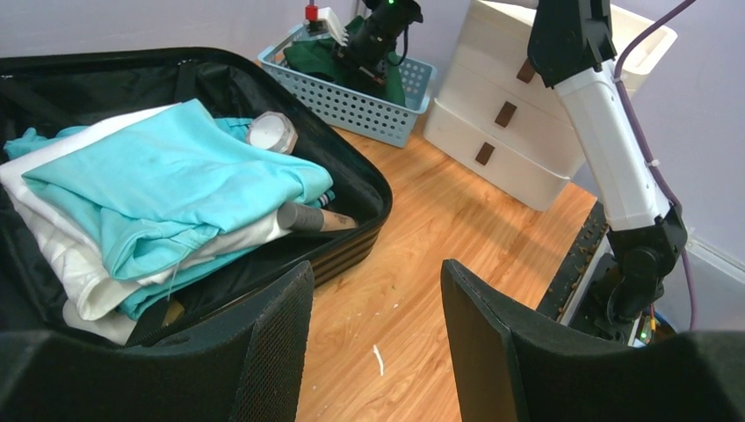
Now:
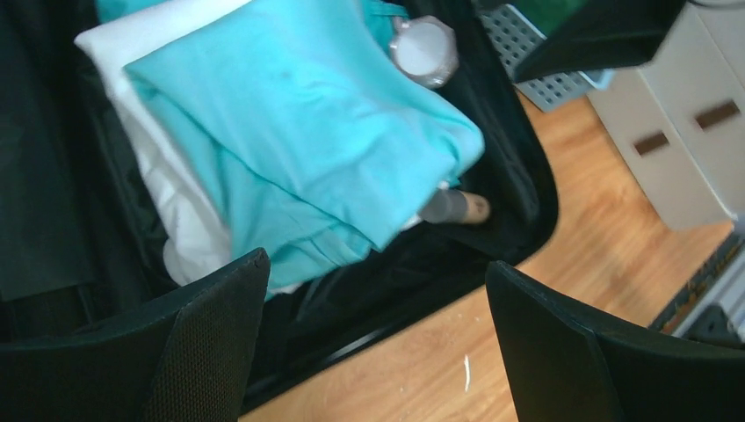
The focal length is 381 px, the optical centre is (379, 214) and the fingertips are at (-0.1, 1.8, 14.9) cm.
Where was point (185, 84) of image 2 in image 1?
[70, 175]
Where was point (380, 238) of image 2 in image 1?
[227, 224]
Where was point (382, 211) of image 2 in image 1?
[228, 210]
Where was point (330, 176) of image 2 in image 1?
[189, 205]
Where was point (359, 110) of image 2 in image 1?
[211, 167]
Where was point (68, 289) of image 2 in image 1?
out of view
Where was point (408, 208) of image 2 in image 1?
[252, 208]
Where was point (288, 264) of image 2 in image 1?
[150, 256]
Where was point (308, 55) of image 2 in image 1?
[171, 147]
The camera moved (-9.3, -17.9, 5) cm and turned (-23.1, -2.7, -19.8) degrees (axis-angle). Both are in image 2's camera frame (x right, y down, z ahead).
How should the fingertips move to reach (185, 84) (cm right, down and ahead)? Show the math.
Same point in image 1: (70, 175)
Lens distortion: small
With the camera's turn undone = (70, 175) rotated by (23.1, 2.7, 19.8) degrees = (106, -113)
Parallax in y = -113 - 84 = -197 px
Pixels from centre = -113 - 214 = -327 px
Depth = (focal length × move down - pixels from centre × move ahead) / parallax = (381 × (-17.9) - (-327) × 5) / (-197) = (-6819.9 - (-1635)) / (-197) = -5184.9 / (-197) = 26.3 cm
Right of the camera ≈ -13.6 cm
Down from the camera ≈ -9.1 cm
From the fingertips = (right, down, depth) - fingertips = (-13.6, -9.1, 26.3) - (-0.1, 1.8, 14.9) = (-13.5, -10.9, 11.4) cm
Between the fingers? no
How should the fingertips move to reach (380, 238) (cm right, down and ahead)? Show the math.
Same point in image 1: (227, 224)
Lens distortion: small
With the camera's turn undone = (227, 224) rotated by (23.1, 2.7, 19.8) degrees = (267, 12)
Parallax in y = 12 - 238 = -226 px
Pixels from centre = 12 - 214 = -202 px
Depth = (focal length × move down - pixels from centre × move ahead) / parallax = (381 × (-17.9) - (-202) × 5) / (-226) = (-6819.9 - (-1010)) / (-226) = -5809.9 / (-226) = 25.7 cm
Right of the camera = (x - centre x) × depth / focal length = (380 - 379) × 25.7 / 381 = 0.1 cm
Down from the camera = (y - centre y) × depth / focal length = (238 - 214) × 25.7 / 381 = 1.6 cm
From the fingertips = (right, down, depth) - fingertips = (0.1, 1.6, 25.7) - (-0.1, 1.8, 14.9) = (0.2, -0.2, 10.8) cm
Between the fingers? no
